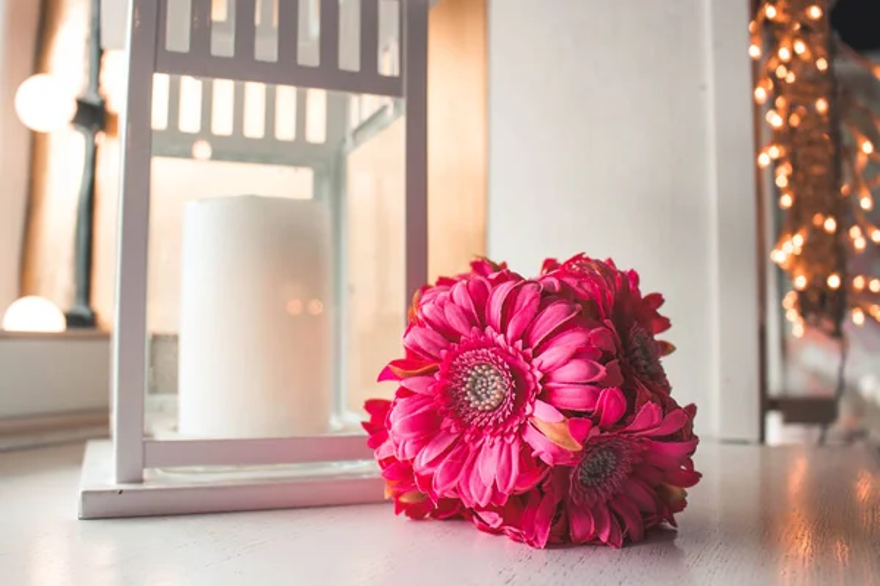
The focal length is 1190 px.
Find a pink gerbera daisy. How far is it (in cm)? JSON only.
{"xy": [492, 386], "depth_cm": 65.2}
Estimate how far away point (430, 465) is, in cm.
65.2
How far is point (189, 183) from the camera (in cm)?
74.6
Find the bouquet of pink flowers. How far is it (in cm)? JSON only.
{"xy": [537, 408], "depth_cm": 63.3}
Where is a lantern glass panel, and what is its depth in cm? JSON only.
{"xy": [272, 257], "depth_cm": 75.7}
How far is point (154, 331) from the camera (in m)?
0.733
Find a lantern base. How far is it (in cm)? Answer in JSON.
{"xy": [214, 490], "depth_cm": 72.5}
